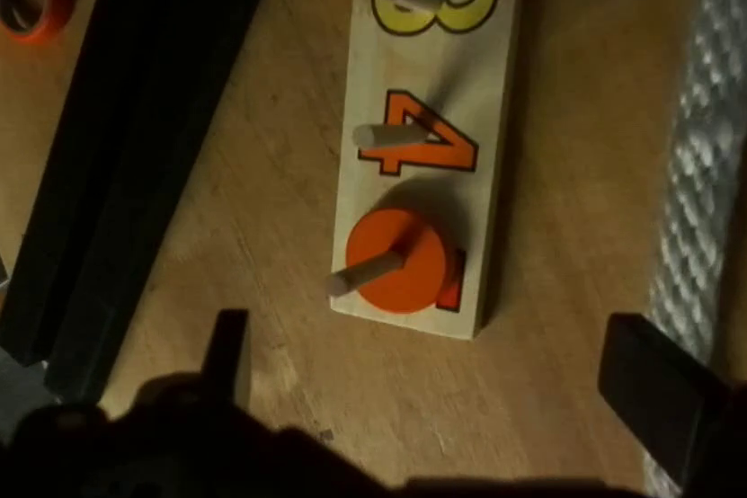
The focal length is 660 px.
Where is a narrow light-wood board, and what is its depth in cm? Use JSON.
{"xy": [378, 69], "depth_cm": 21.9}
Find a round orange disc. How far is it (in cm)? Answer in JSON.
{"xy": [396, 274], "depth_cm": 21.9}
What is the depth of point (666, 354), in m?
0.135
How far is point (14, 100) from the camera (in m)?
0.328
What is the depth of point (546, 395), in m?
0.221
